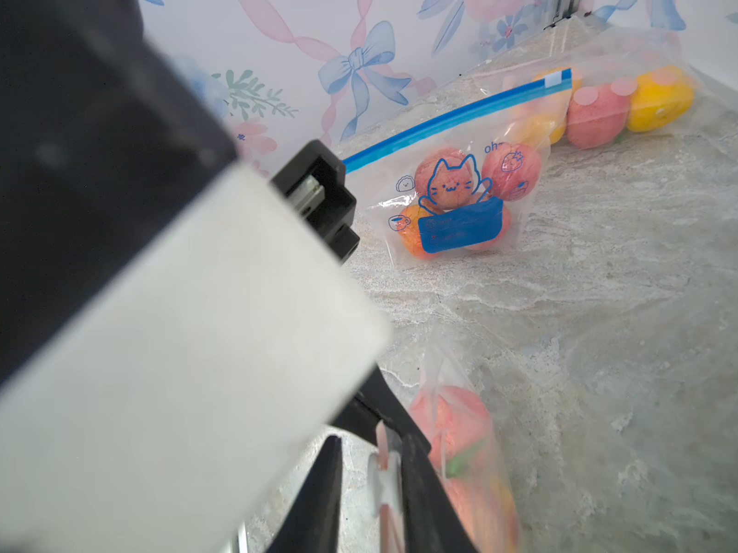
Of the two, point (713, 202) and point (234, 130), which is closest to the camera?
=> point (713, 202)
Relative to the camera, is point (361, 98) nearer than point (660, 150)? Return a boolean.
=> false
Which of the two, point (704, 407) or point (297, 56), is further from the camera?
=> point (297, 56)
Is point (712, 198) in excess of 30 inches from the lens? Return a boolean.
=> false
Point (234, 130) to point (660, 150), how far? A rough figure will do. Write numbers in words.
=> twenty-five inches
